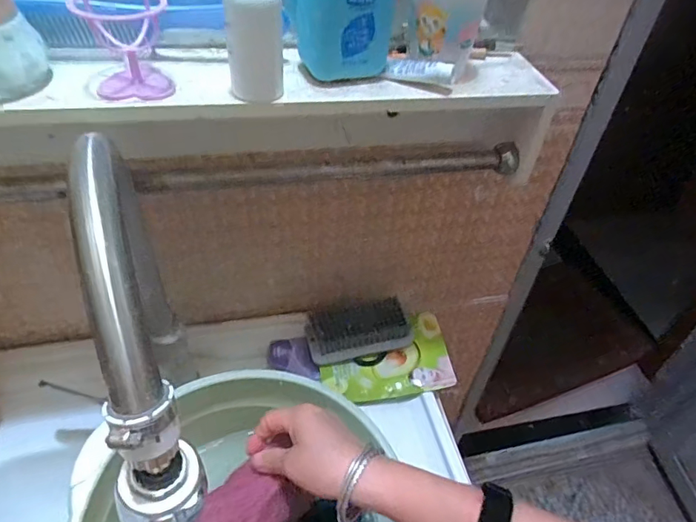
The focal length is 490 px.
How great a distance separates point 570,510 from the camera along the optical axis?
51.00 inches

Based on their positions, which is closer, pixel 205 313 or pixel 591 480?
pixel 205 313

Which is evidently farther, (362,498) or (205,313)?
(205,313)

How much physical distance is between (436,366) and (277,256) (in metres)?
0.248

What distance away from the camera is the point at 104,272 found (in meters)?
0.232

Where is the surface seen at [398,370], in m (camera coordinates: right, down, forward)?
(0.065, 0.140, 0.625)

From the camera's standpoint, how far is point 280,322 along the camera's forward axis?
2.193ft

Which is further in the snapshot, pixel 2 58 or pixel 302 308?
pixel 302 308

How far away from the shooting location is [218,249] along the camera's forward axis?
0.567m

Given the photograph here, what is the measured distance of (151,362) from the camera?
0.242 meters

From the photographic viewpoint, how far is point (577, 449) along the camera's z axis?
4.436 feet

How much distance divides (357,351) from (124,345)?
41.3 cm

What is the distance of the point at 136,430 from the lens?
0.760 ft

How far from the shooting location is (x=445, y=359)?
63.6cm

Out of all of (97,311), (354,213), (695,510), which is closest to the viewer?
(97,311)

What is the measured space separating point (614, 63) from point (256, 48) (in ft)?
1.275

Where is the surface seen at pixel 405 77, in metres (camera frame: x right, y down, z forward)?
(0.045, -0.144, 0.382)

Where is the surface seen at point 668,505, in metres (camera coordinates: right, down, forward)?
(0.846, 0.645, 1.257)

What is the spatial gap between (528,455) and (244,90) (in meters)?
1.301

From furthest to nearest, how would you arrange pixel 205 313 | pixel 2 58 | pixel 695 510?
1. pixel 695 510
2. pixel 205 313
3. pixel 2 58

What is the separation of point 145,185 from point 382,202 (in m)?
0.266

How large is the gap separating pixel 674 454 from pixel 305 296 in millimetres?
1143

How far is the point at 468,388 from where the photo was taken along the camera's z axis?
929 millimetres
